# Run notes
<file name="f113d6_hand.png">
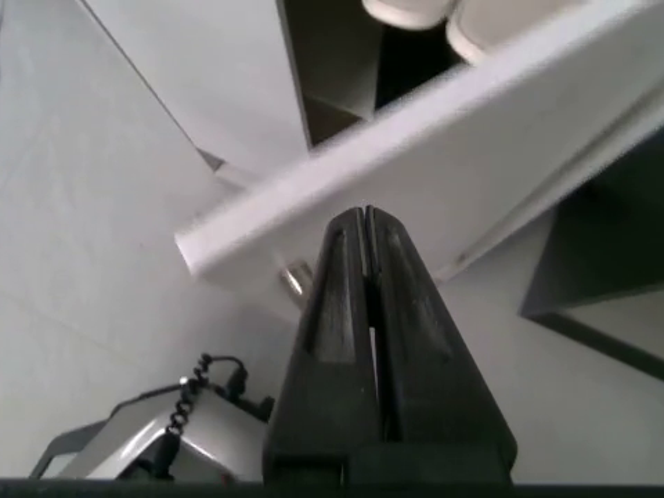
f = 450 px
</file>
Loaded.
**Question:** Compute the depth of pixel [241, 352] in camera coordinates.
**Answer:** Pixel [241, 352] sits about 1017 mm away.

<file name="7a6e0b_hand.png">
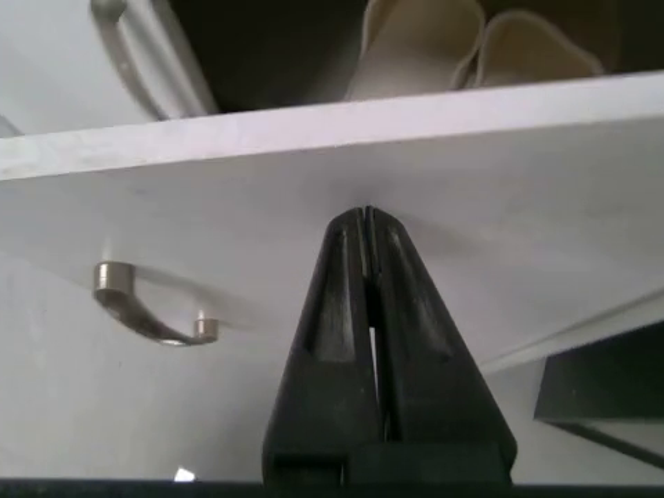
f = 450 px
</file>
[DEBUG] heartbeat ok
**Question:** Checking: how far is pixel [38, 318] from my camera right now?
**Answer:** Somewhere near 1039 mm.

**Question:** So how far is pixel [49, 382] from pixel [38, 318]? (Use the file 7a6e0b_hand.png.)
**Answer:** It comes to 151 mm.

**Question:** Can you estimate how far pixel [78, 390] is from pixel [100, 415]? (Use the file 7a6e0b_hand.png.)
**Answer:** That's roughly 78 mm.

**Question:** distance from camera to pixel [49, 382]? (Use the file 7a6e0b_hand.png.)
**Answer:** 995 mm from the camera.

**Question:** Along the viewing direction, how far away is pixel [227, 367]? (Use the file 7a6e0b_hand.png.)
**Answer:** Pixel [227, 367] sits about 967 mm away.

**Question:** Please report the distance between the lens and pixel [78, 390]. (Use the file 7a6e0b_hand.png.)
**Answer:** That's 984 mm.

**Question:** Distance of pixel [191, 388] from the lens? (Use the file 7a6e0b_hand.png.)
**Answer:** Somewhere near 962 mm.

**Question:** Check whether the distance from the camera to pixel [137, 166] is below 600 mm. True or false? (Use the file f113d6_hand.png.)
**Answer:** False

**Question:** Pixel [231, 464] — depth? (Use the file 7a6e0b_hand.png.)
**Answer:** Close to 916 mm.

